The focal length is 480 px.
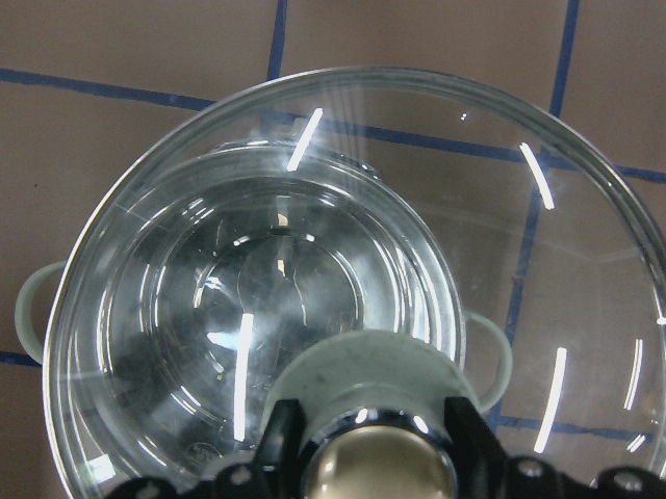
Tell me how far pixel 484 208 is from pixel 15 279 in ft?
1.344

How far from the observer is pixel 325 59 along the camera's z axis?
0.403 m

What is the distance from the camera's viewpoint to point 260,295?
255mm

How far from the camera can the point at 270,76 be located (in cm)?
40.4

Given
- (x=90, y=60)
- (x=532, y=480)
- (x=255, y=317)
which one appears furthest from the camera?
(x=90, y=60)

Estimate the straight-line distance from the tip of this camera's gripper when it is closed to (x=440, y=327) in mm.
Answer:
139

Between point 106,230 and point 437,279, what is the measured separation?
7.02 inches

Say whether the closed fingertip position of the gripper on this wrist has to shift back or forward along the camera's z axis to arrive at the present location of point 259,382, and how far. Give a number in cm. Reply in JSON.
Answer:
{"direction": "forward", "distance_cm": 8.9}

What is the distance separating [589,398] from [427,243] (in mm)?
287

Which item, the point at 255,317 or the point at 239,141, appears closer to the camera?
the point at 239,141

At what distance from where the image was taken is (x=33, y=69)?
1.300ft

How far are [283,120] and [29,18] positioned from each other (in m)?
0.335

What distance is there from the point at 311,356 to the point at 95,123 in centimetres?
34.5

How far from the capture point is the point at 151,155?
17.3cm

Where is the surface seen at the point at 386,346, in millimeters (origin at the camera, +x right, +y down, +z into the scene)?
(16, 30, 147)

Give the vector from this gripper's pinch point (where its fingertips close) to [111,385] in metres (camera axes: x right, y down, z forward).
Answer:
(-0.107, 0.000, 0.046)

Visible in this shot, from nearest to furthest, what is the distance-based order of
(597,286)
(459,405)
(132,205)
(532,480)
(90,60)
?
(532,480), (459,405), (132,205), (90,60), (597,286)

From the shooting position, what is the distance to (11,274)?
0.414m

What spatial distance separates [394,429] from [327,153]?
0.426ft

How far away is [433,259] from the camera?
0.277m

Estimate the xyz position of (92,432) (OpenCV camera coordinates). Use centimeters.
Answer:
(-9.9, 7.5, 19.7)

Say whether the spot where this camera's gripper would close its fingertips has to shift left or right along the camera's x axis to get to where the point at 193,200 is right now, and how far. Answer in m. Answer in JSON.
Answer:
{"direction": "left", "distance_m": 0.072}

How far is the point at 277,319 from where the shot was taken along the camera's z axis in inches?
10.21

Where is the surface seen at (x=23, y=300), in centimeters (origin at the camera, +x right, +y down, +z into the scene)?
(-19.4, 3.2, 30.1)

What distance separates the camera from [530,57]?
1.340 ft

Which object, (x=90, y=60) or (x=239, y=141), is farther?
(x=90, y=60)

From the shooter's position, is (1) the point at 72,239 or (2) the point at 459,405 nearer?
(2) the point at 459,405
